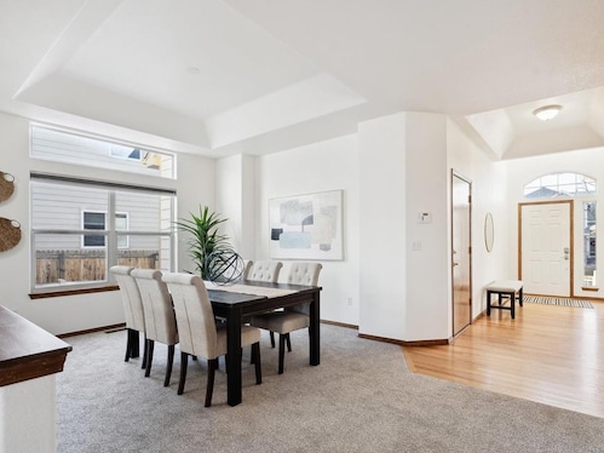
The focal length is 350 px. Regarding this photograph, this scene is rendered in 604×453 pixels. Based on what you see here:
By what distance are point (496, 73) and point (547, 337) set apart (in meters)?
3.12

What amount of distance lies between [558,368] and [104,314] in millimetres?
5329

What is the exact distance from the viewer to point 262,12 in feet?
7.73

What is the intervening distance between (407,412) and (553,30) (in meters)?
2.81

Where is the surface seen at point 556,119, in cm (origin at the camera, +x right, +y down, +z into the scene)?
(388, -163, 510)

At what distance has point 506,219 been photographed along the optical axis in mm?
7276

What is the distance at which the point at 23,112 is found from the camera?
422cm

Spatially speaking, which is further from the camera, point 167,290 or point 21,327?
point 167,290

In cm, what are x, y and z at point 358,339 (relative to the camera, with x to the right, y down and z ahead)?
(69, 135, 413)

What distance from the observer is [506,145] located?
19.2ft

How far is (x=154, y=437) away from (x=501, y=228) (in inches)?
267

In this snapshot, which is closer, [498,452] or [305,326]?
[498,452]

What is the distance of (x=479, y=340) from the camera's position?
3971 mm

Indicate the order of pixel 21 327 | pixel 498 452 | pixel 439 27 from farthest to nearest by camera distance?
1. pixel 439 27
2. pixel 498 452
3. pixel 21 327

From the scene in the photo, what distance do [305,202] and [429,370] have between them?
2.94 m

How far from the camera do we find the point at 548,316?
5.02 m

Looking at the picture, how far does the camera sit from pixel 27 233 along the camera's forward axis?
445 cm

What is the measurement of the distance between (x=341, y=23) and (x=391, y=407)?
2684mm

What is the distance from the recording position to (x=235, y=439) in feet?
7.00

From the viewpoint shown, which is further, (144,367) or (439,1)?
(144,367)

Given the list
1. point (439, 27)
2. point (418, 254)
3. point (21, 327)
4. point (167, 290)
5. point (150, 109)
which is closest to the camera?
point (21, 327)

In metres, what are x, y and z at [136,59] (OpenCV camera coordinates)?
(-1.60, -1.63, 3.69)

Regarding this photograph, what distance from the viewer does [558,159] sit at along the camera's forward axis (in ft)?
22.3
